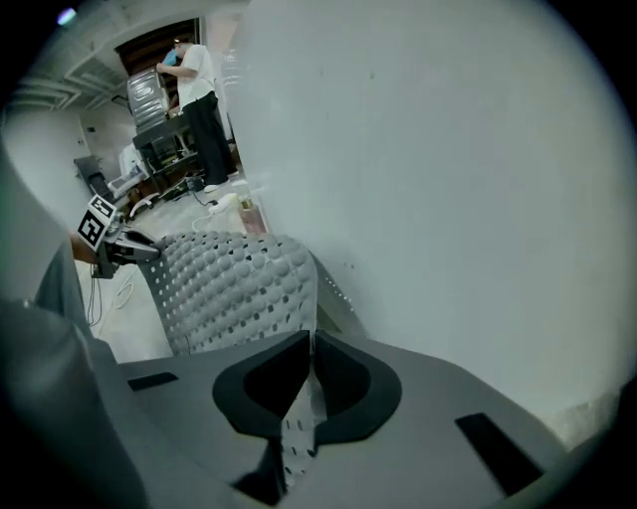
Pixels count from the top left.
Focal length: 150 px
### What's the distance to point (228,197) from the camera position?
34.5 inches

### how far away is point (202,206) from point (228,197)
9.1 inches

### distance from camera to point (211,187)?
47.1 inches

### depth check: point (225,210) vs point (219,180), which is farther
point (219,180)

